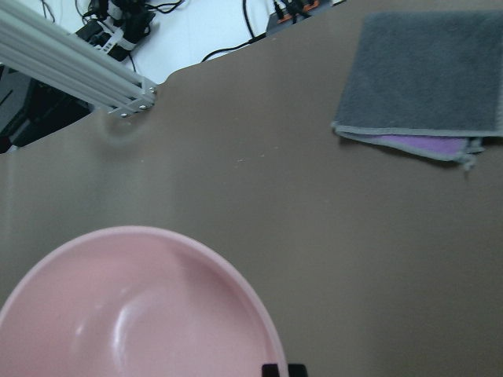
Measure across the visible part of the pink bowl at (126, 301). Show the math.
Actual size ≈ 12.1 cm
Edge pixels: (6, 301), (260, 301)
Size in the image = 260 − 6 = 254 px
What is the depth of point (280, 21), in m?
0.480
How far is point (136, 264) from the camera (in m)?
0.187
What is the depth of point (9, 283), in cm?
55.7
